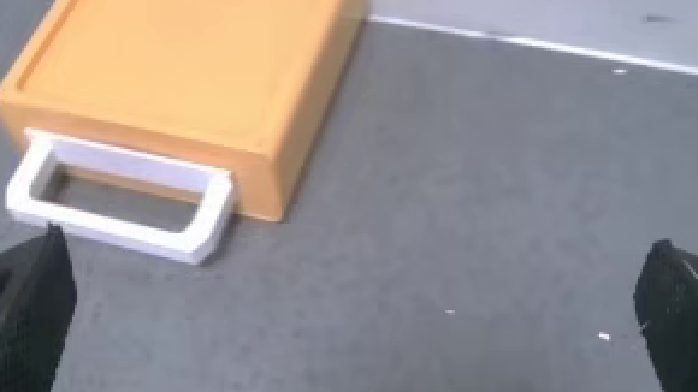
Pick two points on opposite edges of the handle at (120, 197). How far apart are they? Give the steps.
Actual size ≈ 6.5 cm
Edges: (110, 243), (131, 149)
Apparent size = sqrt((131 - 110)^2 + (243 - 149)^2) = 96 px
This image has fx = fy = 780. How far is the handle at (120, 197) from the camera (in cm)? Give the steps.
Depth = focal length * actual size / apparent size = 780 * 6.5 / 96 = 52.8 cm
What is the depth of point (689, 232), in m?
0.503
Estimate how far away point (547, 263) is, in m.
0.501
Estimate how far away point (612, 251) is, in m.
0.501
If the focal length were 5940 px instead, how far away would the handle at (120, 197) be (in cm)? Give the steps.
Depth = focal length * actual size / apparent size = 5940 * 6.5 / 96 = 402.2 cm
